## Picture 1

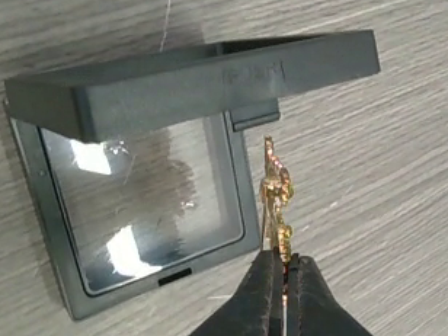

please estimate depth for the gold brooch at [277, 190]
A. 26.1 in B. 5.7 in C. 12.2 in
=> B
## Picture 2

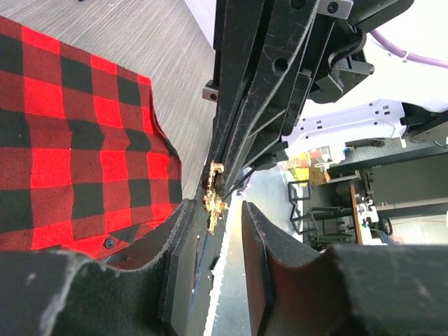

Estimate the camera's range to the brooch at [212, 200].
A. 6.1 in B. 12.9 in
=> A
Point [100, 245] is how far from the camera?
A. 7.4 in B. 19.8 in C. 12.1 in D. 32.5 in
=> C
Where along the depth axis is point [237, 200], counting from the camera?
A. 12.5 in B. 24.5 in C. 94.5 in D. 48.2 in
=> B
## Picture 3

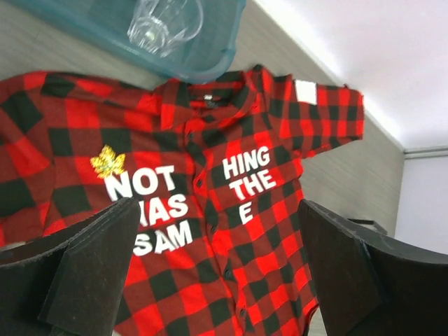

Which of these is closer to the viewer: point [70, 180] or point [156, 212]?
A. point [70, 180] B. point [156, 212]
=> A
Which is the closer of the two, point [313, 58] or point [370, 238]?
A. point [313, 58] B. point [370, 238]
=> B
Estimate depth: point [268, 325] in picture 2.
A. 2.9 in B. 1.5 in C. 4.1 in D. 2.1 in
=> A
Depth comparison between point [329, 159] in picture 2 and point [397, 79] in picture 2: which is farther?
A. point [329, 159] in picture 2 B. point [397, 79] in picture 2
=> A
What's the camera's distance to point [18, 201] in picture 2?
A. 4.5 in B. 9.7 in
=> B
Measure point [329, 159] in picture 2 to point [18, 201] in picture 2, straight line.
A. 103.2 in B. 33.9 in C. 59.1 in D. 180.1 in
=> B
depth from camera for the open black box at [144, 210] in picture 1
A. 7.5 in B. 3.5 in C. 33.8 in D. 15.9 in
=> A
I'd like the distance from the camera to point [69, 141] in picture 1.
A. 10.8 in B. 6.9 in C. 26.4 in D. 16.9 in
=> B
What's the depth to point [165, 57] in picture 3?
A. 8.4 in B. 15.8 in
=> B
